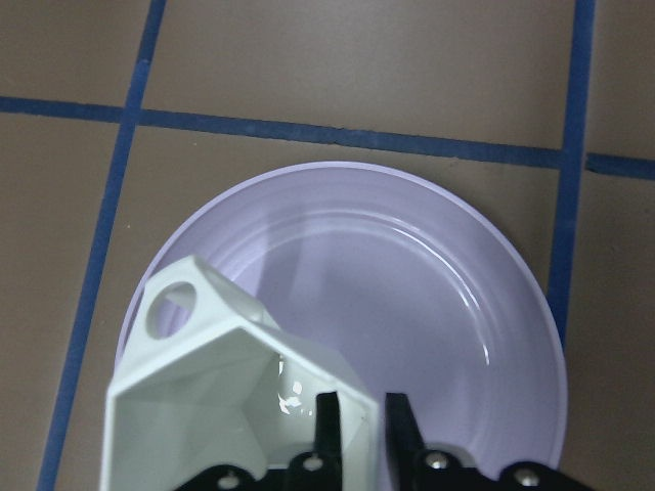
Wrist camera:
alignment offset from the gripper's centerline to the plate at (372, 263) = 1 cm right and 4 cm up.
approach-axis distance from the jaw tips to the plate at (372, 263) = 7 cm.
